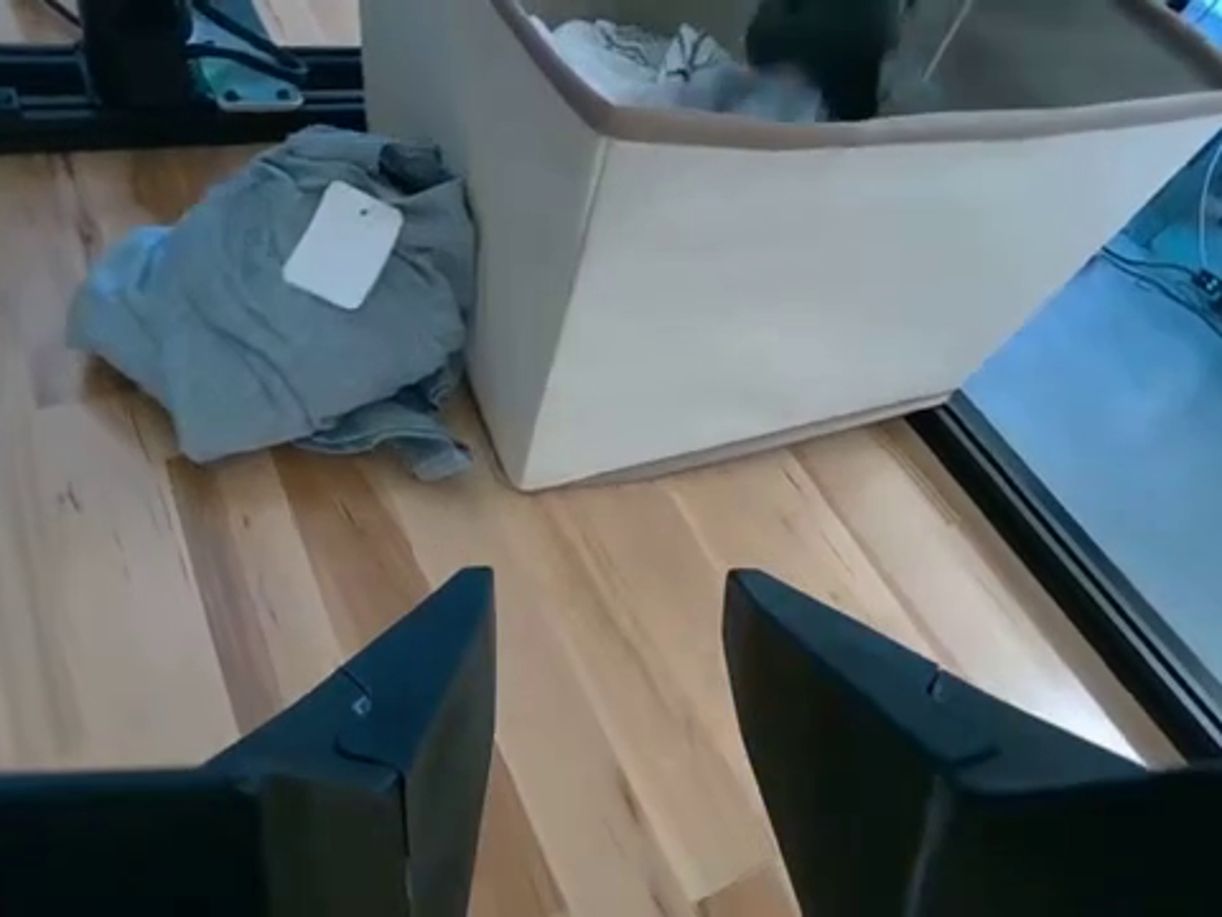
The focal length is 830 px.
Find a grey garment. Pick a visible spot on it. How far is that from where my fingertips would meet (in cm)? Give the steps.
Where the fingertips would meet: pixel (630, 599), depth ≈ 10.9 cm
Grey garment: pixel (271, 368), depth ≈ 33.5 cm
Forward = object depth − fingertip depth = 33.5 − 10.9 = 22.6 cm
Right of the fingertips ≈ -12.4 cm
Down from the fingertips ≈ -5.5 cm
Straight-line distance = √(forward² + right² + down²) = √(22.6² + (-12.4)² + (-5.5)²) = 26.4 cm
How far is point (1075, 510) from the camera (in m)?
1.77
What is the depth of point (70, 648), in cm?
29.7
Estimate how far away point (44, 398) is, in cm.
35.5
